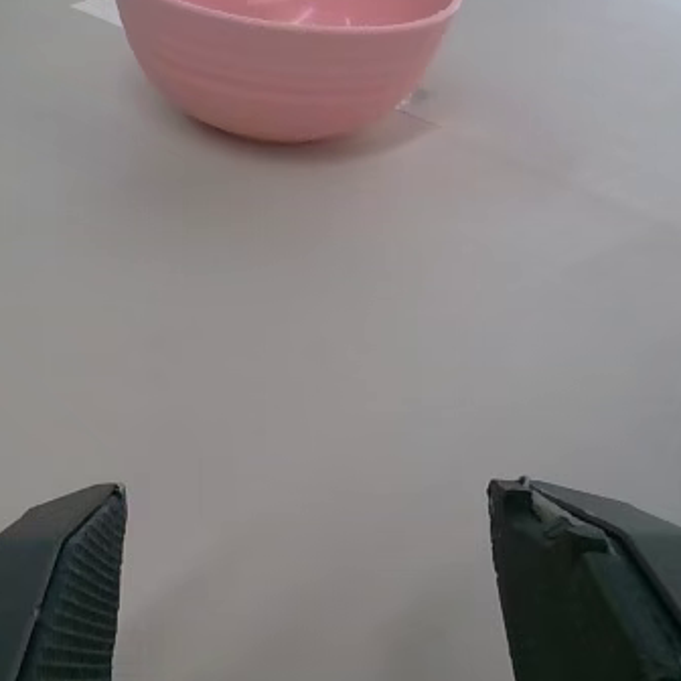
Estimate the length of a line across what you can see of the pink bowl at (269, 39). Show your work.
Real span ≈ 11.2 cm
Opposite edges: (128, 39), (440, 39)
Span in the image = 440 - 128 = 312 px
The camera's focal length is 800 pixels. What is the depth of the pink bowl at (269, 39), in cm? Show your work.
Distance = focal length × real span / span in the image = 800 × 11.2 / 312 = 28.7 cm
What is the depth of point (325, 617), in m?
0.140
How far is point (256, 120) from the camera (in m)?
0.292
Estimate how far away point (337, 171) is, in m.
0.314
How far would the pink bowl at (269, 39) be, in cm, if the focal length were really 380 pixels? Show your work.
Distance = focal length × real span / span in the image = 380 × 11.2 / 312 = 13.6 cm
